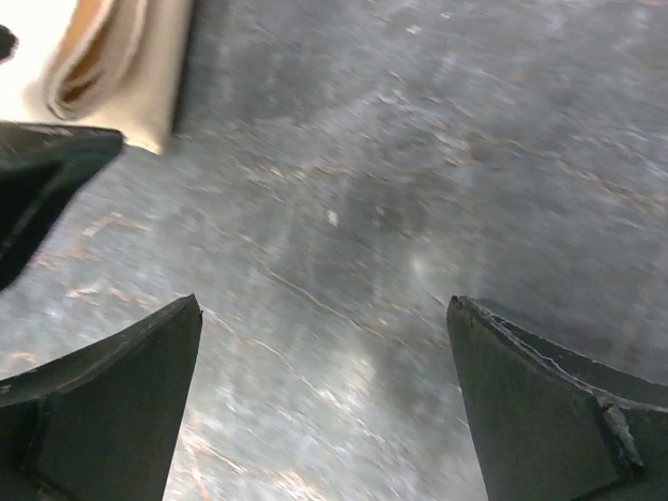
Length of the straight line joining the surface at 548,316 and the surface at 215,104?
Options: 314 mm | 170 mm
170 mm
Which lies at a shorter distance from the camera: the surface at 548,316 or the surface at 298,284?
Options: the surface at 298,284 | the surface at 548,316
the surface at 548,316
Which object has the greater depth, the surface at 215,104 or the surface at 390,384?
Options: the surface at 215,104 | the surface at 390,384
the surface at 215,104
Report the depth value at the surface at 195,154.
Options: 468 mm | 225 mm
225 mm
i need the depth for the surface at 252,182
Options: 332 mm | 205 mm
205 mm
